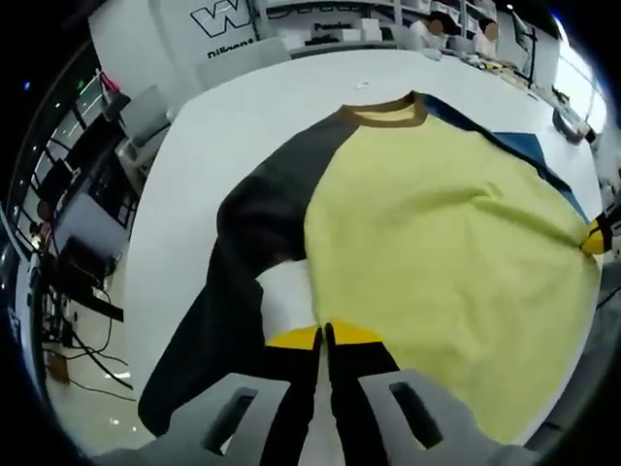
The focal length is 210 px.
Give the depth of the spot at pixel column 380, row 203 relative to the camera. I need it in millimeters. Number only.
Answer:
166
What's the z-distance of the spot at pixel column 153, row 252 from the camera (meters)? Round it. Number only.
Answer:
0.18
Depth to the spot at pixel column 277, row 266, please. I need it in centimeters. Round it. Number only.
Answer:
15
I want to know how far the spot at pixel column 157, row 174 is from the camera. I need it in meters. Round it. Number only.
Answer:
0.29
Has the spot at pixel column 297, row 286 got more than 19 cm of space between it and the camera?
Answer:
No.
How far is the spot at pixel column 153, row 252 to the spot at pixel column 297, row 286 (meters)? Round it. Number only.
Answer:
0.18
